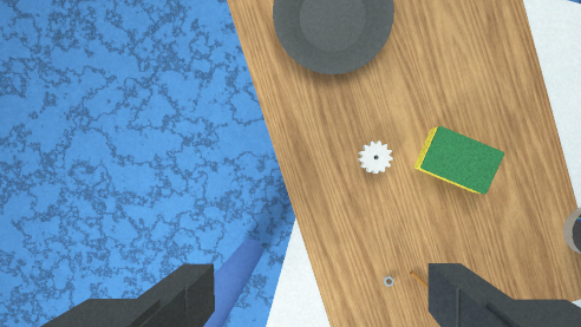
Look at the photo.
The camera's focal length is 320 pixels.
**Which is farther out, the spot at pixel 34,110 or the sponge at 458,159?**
the spot at pixel 34,110

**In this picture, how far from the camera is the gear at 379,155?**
16.1 in

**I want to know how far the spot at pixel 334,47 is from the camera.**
16.9 in

